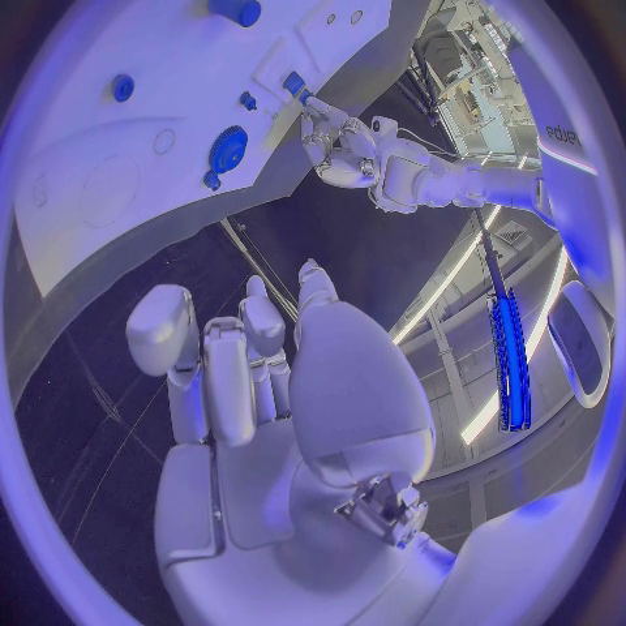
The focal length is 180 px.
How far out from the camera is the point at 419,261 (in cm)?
123.5

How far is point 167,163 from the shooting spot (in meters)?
0.124

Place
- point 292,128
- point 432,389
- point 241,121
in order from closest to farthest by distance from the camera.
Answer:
point 241,121
point 292,128
point 432,389

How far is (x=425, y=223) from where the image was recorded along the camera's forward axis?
1.138 meters

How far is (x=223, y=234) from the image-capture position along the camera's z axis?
740 millimetres

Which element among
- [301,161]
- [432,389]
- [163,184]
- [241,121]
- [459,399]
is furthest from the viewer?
[432,389]

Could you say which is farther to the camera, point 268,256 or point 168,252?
point 268,256

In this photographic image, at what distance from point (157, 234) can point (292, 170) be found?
45.2 cm

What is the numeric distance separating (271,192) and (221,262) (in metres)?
0.406

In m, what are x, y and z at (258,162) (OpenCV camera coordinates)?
(-0.098, -0.243, 0.298)

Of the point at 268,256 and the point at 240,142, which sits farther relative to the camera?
the point at 268,256

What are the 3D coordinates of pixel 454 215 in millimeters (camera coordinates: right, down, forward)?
(1292, -681, 1135)

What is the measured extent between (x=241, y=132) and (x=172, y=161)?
9.6 centimetres

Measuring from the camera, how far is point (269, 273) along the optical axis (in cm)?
95.6

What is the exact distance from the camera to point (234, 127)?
6.47 inches

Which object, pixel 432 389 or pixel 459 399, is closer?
pixel 459 399

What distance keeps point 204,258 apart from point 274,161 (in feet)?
1.718

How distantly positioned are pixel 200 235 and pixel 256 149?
562 mm

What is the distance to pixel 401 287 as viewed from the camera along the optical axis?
1293mm

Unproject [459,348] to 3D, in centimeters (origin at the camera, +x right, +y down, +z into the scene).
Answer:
(238.1, 45.6, 212.0)

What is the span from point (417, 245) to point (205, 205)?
1.434 meters

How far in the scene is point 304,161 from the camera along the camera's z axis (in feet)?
1.695

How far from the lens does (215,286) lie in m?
0.753
